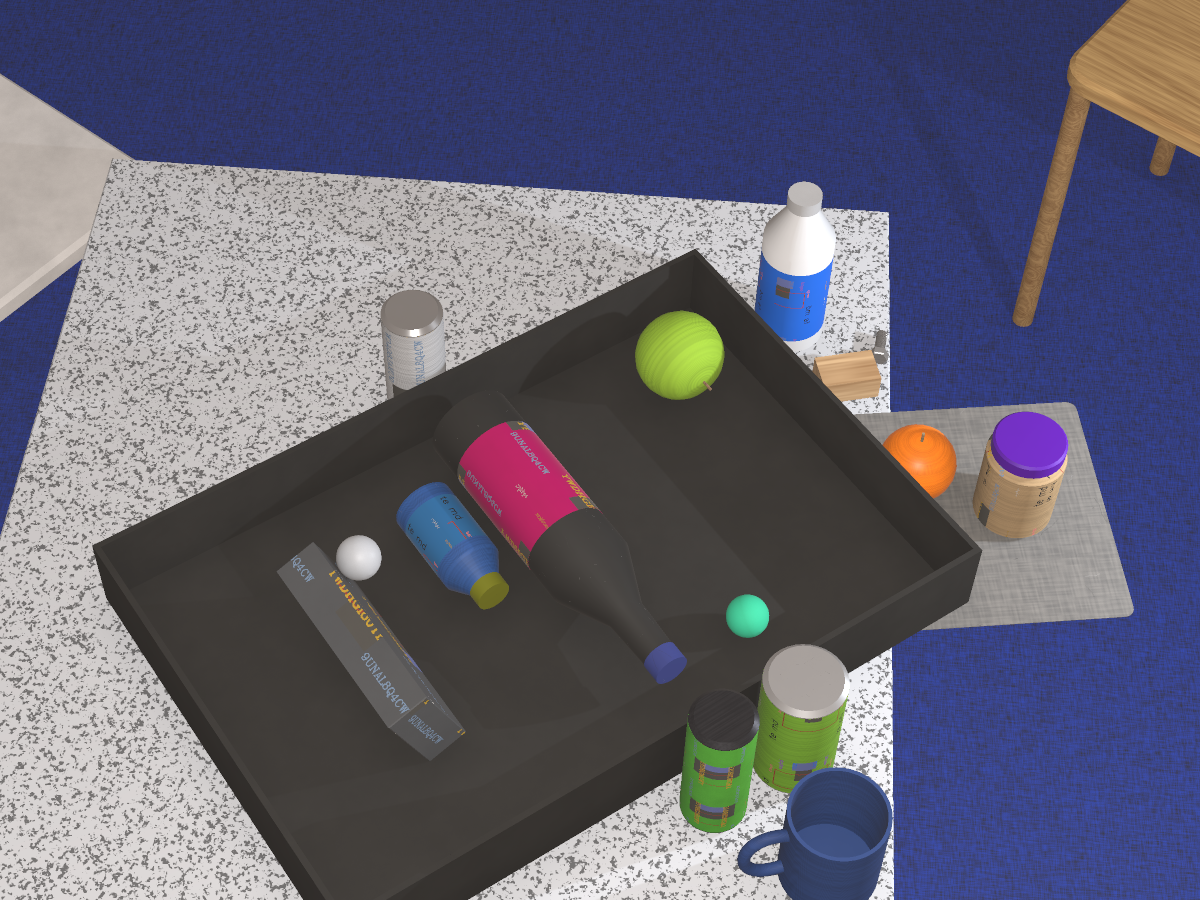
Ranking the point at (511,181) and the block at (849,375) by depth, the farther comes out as the point at (511,181).
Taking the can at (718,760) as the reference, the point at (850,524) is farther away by 0.3 m.
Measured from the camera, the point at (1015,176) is 3.3 m away.
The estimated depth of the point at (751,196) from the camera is 3.2 m.
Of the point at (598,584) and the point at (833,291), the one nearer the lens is the point at (598,584).
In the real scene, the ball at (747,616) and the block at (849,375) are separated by 0.3 m, point to point.
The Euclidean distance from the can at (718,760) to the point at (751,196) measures 1.7 m.
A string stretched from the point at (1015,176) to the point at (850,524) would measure 1.5 m.
